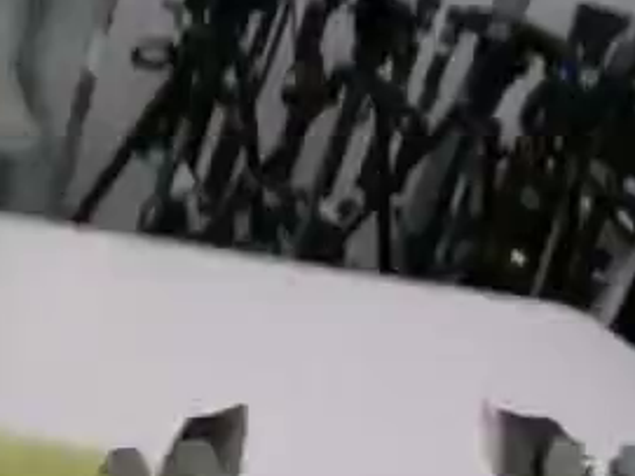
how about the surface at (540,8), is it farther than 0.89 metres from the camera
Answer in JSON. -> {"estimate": true}
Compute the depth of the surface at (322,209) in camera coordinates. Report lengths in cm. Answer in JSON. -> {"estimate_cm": 137.4}
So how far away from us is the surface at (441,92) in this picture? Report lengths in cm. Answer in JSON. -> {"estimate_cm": 155.0}
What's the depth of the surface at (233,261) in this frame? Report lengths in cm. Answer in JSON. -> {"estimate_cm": 59.6}
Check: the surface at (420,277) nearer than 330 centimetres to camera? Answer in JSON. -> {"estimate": true}
